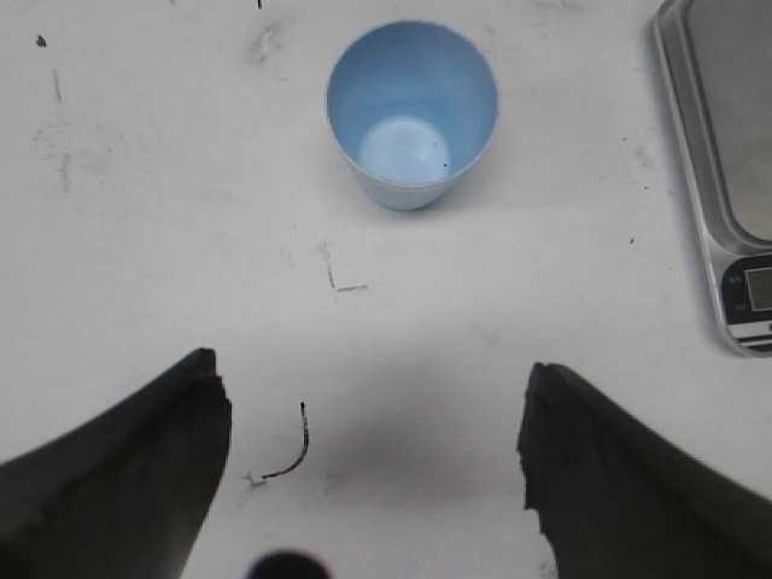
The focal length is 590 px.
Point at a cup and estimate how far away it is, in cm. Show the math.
Pixel: (411, 89)
Edge pixels: (341, 151), (488, 65)
Apparent size = sqrt((488 - 341)^2 + (151 - 65)^2) = 170 px
Actual size: about 8.9 cm
Depth = focal length * actual size / apparent size = 590 * 8.9 / 170 = 30.9 cm
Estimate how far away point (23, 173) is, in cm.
33.0
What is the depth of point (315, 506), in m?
0.303
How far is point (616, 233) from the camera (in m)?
0.331
